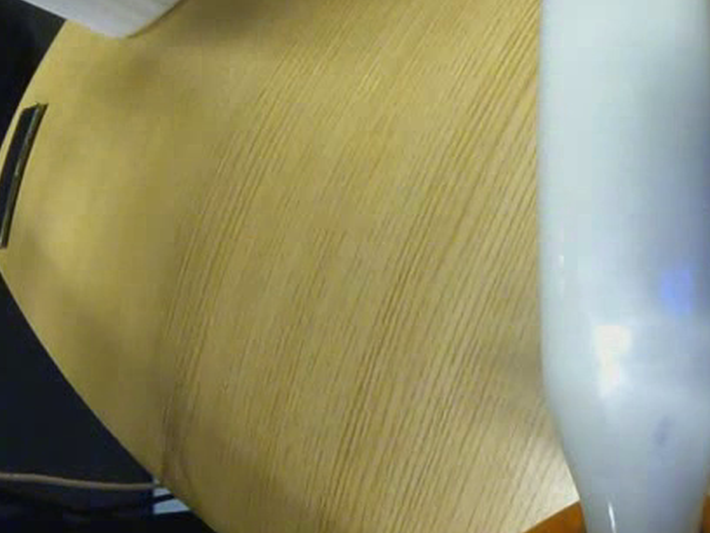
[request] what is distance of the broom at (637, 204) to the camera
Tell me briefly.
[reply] 8 cm, roughly.
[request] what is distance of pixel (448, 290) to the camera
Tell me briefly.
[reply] 19 cm, roughly.
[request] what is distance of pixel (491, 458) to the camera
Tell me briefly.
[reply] 18 cm, roughly.
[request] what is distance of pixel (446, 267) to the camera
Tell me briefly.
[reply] 19 cm, roughly.
